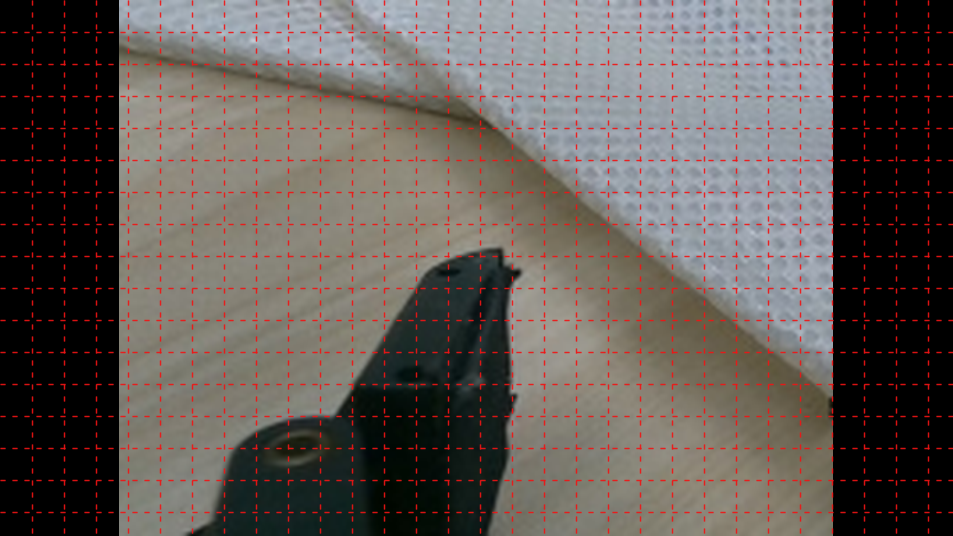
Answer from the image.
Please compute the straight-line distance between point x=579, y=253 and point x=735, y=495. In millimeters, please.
60 millimetres.

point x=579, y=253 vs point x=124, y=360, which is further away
Point x=579, y=253.

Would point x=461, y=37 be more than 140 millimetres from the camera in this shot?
Yep.

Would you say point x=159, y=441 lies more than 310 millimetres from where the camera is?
Nope.

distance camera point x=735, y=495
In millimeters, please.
141 millimetres.

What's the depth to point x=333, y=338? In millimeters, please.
150 millimetres.

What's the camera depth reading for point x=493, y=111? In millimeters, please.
179 millimetres.

